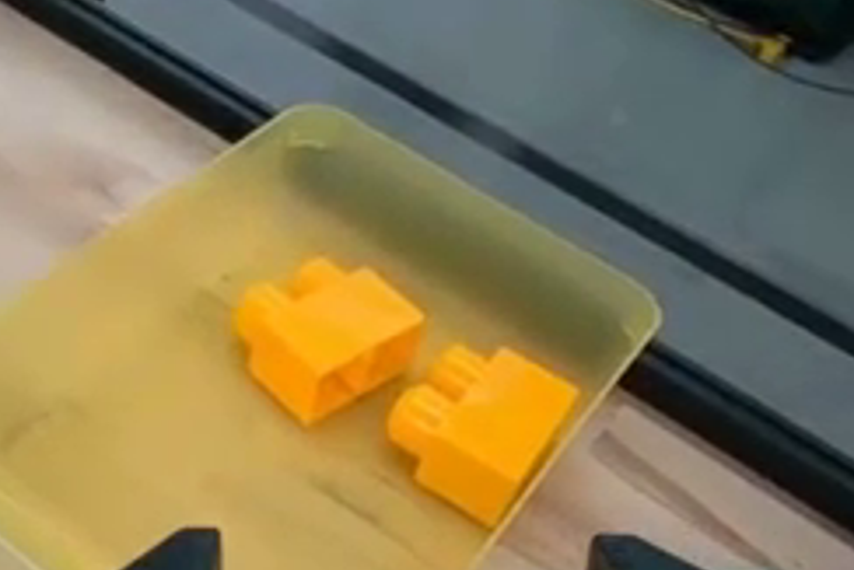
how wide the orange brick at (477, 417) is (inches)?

It's about 2.3 inches across.

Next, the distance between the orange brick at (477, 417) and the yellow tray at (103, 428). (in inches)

About 5.8 inches, straight-line.

